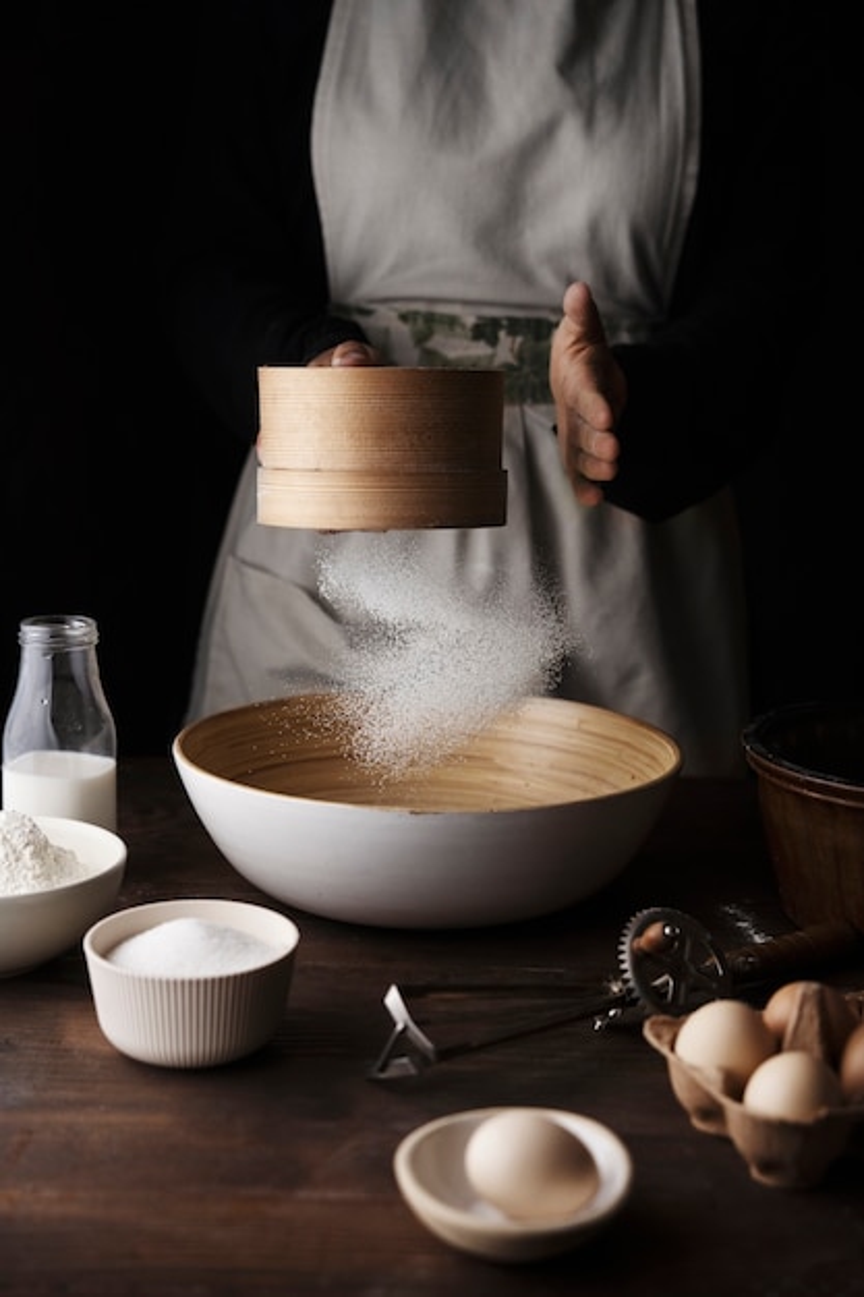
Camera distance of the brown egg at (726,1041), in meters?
1.07
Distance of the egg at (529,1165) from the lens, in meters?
0.99
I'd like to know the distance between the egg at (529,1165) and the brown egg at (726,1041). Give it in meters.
0.13
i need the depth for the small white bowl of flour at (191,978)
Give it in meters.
1.12
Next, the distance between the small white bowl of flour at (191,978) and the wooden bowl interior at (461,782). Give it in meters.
0.42
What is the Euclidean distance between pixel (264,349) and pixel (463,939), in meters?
0.64
